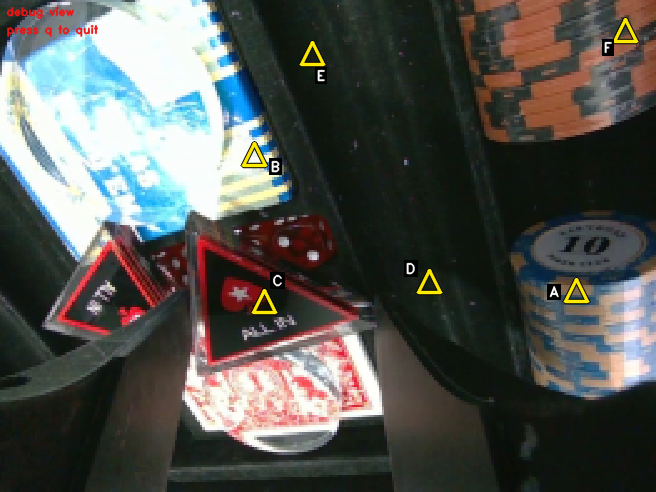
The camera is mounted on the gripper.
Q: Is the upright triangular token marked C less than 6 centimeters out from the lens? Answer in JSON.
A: {"result": false}
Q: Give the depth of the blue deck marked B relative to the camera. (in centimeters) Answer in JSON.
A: {"result_cm": 12.8}
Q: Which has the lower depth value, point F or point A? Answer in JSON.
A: {"result": "point F"}
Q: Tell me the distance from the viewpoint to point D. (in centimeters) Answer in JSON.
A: {"result_cm": 16.5}
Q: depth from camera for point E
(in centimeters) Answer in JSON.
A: {"result_cm": 12.6}
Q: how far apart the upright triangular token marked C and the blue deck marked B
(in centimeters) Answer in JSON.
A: {"result_cm": 4.3}
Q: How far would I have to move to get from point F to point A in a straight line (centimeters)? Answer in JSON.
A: {"result_cm": 6.1}
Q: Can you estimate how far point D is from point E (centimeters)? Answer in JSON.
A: {"result_cm": 8.9}
